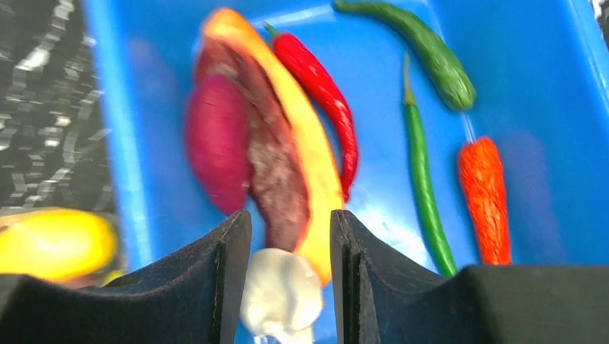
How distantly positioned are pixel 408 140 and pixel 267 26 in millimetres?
169

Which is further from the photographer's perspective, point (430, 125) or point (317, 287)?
point (430, 125)

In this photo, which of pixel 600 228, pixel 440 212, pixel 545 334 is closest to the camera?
pixel 545 334

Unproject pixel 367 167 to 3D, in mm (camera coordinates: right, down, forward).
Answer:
(57, -4, 324)

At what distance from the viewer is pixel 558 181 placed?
251 mm

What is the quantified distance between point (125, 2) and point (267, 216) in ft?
0.60

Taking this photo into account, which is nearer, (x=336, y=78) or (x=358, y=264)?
(x=358, y=264)

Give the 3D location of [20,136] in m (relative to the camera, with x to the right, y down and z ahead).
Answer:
(-0.262, -0.032, 0.328)

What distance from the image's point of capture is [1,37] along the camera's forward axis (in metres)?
0.34

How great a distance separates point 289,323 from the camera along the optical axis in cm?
26.3

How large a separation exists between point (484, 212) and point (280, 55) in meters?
0.22

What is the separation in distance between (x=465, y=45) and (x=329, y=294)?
255 millimetres

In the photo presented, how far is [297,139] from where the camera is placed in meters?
0.30

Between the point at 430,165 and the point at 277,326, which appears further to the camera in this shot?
the point at 430,165

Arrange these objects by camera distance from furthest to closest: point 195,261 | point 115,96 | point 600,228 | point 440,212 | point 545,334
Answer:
point 440,212 → point 600,228 → point 115,96 → point 195,261 → point 545,334

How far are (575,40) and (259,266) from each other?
268mm

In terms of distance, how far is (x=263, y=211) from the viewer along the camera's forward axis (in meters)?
0.30

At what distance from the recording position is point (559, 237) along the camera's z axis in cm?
25.9

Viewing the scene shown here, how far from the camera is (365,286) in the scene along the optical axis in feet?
0.26

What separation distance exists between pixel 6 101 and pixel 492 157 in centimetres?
44.1

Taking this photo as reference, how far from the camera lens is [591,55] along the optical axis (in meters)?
0.22

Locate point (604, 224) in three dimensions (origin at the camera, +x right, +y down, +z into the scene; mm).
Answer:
(193, 34, 223)

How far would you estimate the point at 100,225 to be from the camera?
28.8 cm
